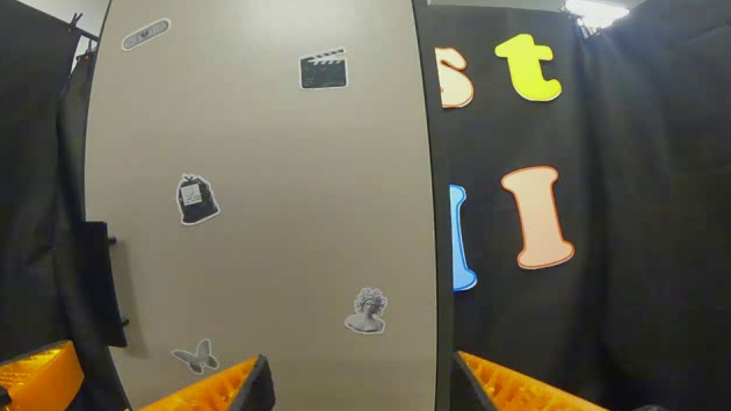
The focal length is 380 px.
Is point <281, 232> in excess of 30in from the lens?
Nope.
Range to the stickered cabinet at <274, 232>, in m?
About 0.305m.
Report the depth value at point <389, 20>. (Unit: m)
About 0.316m.
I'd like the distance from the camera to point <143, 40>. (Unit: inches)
About 11.7in.
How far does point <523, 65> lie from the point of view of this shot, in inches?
About 39.8in.
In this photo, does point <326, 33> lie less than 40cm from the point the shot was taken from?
Yep.
